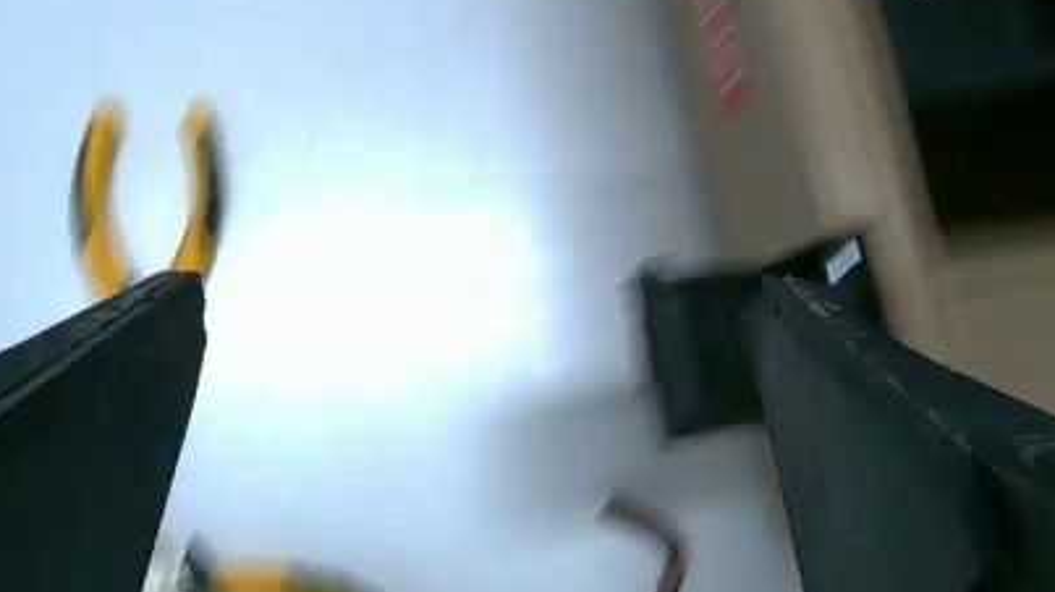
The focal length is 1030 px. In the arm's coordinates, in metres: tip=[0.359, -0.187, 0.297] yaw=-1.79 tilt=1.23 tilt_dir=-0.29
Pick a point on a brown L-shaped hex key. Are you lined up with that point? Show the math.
Brown L-shaped hex key: pixel (626, 512)
Where the gripper would land if lowered straight down: (363, 449)
Error right in the image ≈ 0.107 m
Error up in the image ≈ -0.022 m
Image right, in the arm's axes = (cos(yaw), sin(yaw)) = (cos(-1.79), sin(-1.79)) = (-0.217, -0.976)
Image up, in the arm's axes = (-sin(yaw), cos(yaw)) = (0.976, -0.217)
Move = error right * image right + error up * image up = 0.107 * (-0.217, -0.976) + (-0.022) * (0.976, -0.217) = (-0.045, -0.100) m
Goal = tip + move = (0.359, -0.187) + (-0.045, -0.100) = (0.314, -0.287) m
Distance to move = sqrt((-0.045)^2 + (-0.100)^2) = 0.110 m
Lined up (within 0.02 m)? 0.110 >= 0.02, so no
